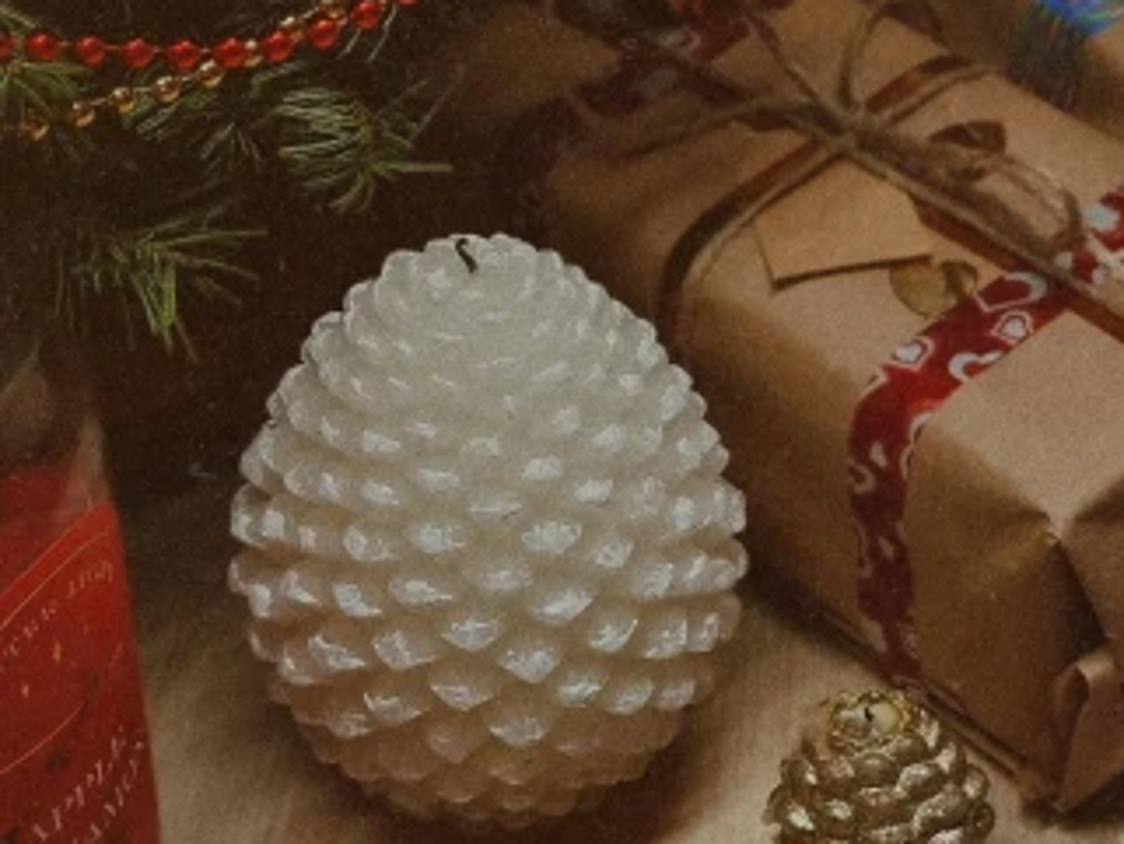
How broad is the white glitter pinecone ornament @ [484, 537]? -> Looks like 3.3in.
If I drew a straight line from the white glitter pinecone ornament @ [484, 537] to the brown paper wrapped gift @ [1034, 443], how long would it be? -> The distance is about 3.8in.
